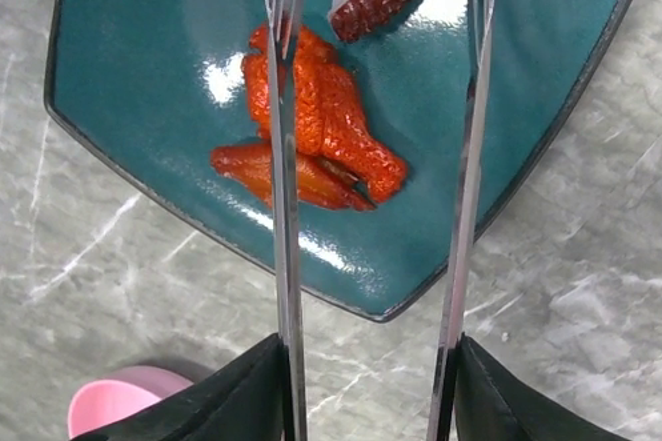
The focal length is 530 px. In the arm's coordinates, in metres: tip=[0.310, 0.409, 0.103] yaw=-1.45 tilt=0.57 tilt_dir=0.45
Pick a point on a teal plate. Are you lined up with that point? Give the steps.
Teal plate: pixel (148, 41)
Going straight down, the gripper lands at: (409, 276)
Gap right in the picture: about -0.101 m
Gap up in the picture: about 0.088 m
Picture right, in the arm's axes = (cos(yaw), sin(yaw)) = (cos(-1.45), sin(-1.45)) = (0.121, -0.993)
Picture up, in the arm's axes = (-sin(yaw), cos(yaw)) = (0.993, 0.121)
Move = gap right * picture right + gap up * picture up = -0.101 * (0.121, -0.993) + 0.088 * (0.993, 0.121) = (0.075, 0.111) m
Target = tip + move = (0.310, 0.409) + (0.075, 0.111) = (0.385, 0.520) m
Length of the move = sqrt(0.075^2 + 0.111^2) = 0.134 m
Lined up (within 0.02 m)? 0.134 >= 0.02, so no
